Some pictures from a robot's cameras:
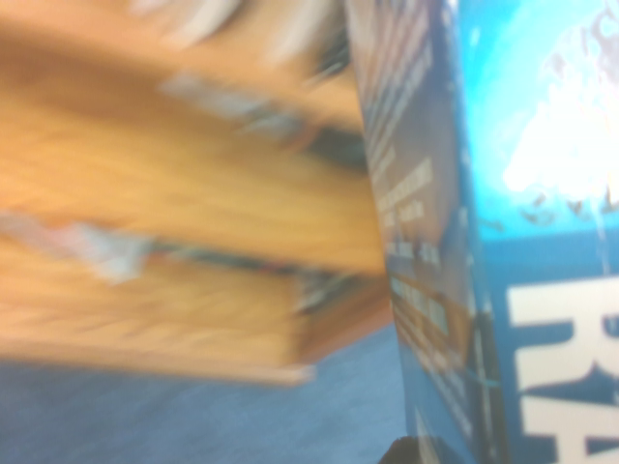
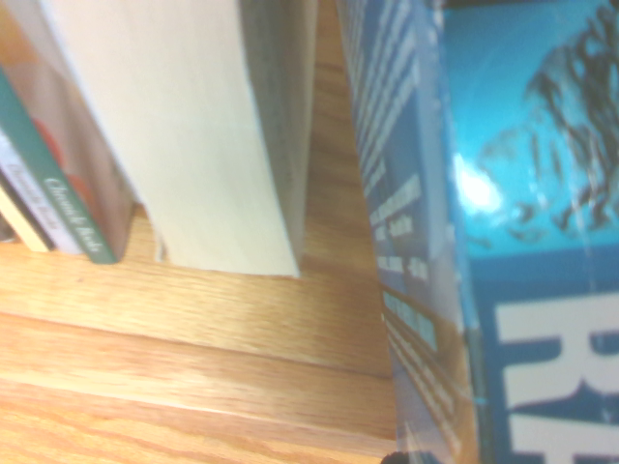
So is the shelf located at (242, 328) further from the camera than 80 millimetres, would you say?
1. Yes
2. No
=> 1. Yes
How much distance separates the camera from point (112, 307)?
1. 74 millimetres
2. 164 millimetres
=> 2. 164 millimetres
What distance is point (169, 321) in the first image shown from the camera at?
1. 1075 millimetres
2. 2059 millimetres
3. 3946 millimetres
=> 1. 1075 millimetres
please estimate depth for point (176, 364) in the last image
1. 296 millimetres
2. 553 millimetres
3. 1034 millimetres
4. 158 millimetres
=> 4. 158 millimetres
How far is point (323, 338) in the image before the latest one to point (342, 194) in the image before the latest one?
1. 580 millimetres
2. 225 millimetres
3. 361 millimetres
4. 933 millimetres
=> 3. 361 millimetres
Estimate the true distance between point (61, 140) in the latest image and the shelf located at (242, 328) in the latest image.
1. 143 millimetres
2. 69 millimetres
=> 2. 69 millimetres
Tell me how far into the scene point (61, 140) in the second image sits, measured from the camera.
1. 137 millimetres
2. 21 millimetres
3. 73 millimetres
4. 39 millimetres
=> 1. 137 millimetres
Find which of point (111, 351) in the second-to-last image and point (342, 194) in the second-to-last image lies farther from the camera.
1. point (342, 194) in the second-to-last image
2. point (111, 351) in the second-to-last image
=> 2. point (111, 351) in the second-to-last image
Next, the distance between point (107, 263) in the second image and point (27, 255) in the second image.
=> 22 millimetres
